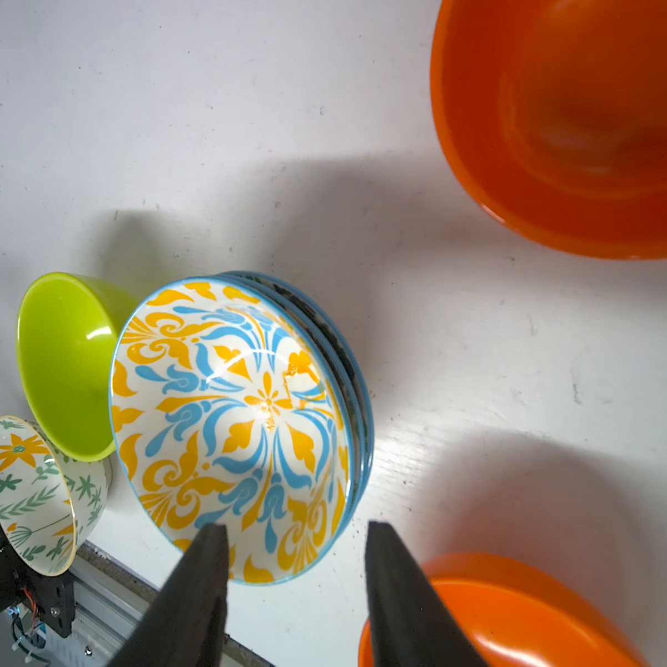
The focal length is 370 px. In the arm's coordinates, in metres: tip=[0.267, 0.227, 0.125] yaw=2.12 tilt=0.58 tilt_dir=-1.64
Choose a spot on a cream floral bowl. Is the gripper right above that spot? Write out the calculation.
Cream floral bowl: pixel (232, 432)
Spot straight below the gripper: (345, 476)
Gap right in the picture ~ -0.075 m
Gap up in the picture ~ -0.014 m, ignoring height (the point only appears above the landing spot because of the viewpoint)
Picture right, in the arm's axes = (cos(yaw), sin(yaw)) = (cos(2.12), sin(2.12)) = (-0.522, 0.853)
Picture up, in the arm's axes = (-sin(yaw), cos(yaw)) = (-0.853, -0.522)
Move = gap right * picture right + gap up * picture up = -0.075 * (-0.522, 0.853) + (-0.014) * (-0.853, -0.522) = (0.051, -0.057) m
New position = tip + move = (0.267, 0.227) + (0.051, -0.057) = (0.318, 0.170) m
Distance to move = sqrt(0.051**2 + (-0.057)**2) = 0.076 m
Lined up (within 0.02 m)? 0.076 >= 0.02, so no
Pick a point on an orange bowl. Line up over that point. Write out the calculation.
Orange bowl: pixel (632, 121)
Spot straight below the gripper: (345, 476)
Gap right in the picture ~ 0.080 m
Gap up in the picture ~ 0.115 m
Picture right, in the arm's axes = (cos(yaw), sin(yaw)) = (cos(2.12), sin(2.12)) = (-0.522, 0.853)
Picture up, in the arm's axes = (-sin(yaw), cos(yaw)) = (-0.853, -0.522)
Move = gap right * picture right + gap up * picture up = 0.080 * (-0.522, 0.853) + 0.115 * (-0.853, -0.522) = (-0.140, 0.008) m
New position = tip + move = (0.267, 0.227) + (-0.140, 0.008) = (0.127, 0.235) m
Distance to move = sqrt((-0.140)**2 + 0.008**2) = 0.140 m
Lined up already (within 0.02 m)? 0.140 >= 0.02, so no
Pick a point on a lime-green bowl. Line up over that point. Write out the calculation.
Lime-green bowl: pixel (76, 311)
Spot straight below the gripper: (345, 476)
Gap right in the picture ~ -0.212 m
Gap up in the picture ~ 0.038 m
Picture right, in the arm's axes = (cos(yaw), sin(yaw)) = (cos(2.12), sin(2.12)) = (-0.522, 0.853)
Picture up, in the arm's axes = (-sin(yaw), cos(yaw)) = (-0.853, -0.522)
Move = gap right * picture right + gap up * picture up = -0.212 * (-0.522, 0.853) + 0.038 * (-0.853, -0.522) = (0.078, -0.201) m
New position = tip + move = (0.267, 0.227) + (0.078, -0.201) = (0.345, 0.026) m
Distance to move = sqrt(0.078**2 + (-0.201)**2) = 0.216 m
Lined up already (within 0.02 m)? 0.216 >= 0.02, so no
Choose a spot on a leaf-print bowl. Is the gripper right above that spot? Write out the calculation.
Leaf-print bowl: pixel (46, 489)
Spot straight below the gripper: (345, 476)
Gap right in the picture ~ -0.288 m
Gap up in the picture ~ -0.111 m
Picture right, in the arm's axes = (cos(yaw), sin(yaw)) = (cos(2.12), sin(2.12)) = (-0.522, 0.853)
Picture up, in the arm's axes = (-sin(yaw), cos(yaw)) = (-0.853, -0.522)
Move = gap right * picture right + gap up * picture up = -0.288 * (-0.522, 0.853) + (-0.111) * (-0.853, -0.522) = (0.245, -0.188) m
New position = tip + move = (0.267, 0.227) + (0.245, -0.188) = (0.512, 0.039) m
Distance to move = sqrt(0.245**2 + (-0.188)**2) = 0.309 m
Lined up (within 0.02 m)? 0.309 >= 0.02, so no
